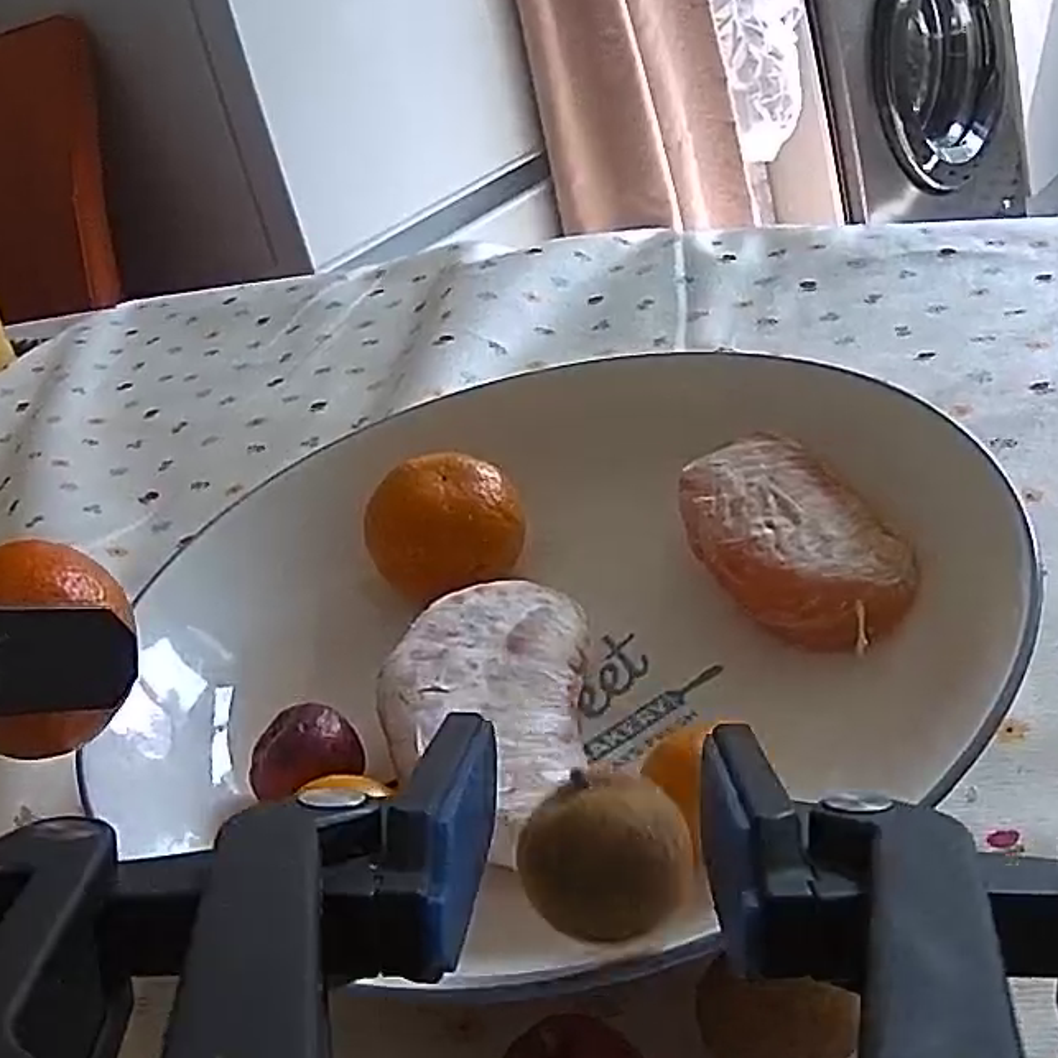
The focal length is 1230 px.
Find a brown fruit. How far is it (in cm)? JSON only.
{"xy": [774, 1020], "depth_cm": 17.9}
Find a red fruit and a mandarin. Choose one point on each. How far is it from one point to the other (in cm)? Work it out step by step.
Red fruit: pixel (576, 1053), depth ≈ 18.1 cm
Mandarin: pixel (445, 522), depth ≈ 30.4 cm
Gap in the image plane ≈ 8.6 cm
Depth gap = 30.4 - 18.1 = 12.3 cm
Total distance = √(gap in the image plane² + depth gap²) = √(8.6² + 12.3²) = 15.0 cm
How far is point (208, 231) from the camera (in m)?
1.15
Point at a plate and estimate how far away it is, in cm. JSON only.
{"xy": [971, 519], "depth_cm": 25.7}
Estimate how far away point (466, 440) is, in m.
0.34
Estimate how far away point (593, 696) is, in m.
0.28
